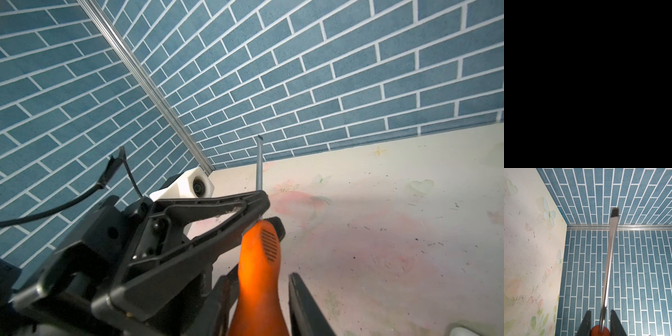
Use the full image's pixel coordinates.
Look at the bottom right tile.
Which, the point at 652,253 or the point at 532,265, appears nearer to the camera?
the point at 532,265

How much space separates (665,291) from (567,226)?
0.777 m

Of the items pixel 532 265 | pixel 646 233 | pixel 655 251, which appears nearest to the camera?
pixel 532 265

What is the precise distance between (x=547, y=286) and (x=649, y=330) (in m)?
0.616

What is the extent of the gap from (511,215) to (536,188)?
0.549ft

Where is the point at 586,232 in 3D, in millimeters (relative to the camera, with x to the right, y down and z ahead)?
(-7, -141, 754)

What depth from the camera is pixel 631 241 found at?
0.671m

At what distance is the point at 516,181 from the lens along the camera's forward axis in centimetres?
31.9

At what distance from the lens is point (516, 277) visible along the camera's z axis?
302 millimetres

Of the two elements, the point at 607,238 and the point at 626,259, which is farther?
the point at 607,238

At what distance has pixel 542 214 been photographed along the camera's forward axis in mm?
433

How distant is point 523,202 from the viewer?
0.341m

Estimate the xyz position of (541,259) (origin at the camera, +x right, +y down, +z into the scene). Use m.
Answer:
(-0.189, 0.032, 0.418)

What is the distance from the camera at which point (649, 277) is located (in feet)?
1.875

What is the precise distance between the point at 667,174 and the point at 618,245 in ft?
1.341

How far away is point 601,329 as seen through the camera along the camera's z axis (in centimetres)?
6.3

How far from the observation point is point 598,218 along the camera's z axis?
26.29 inches
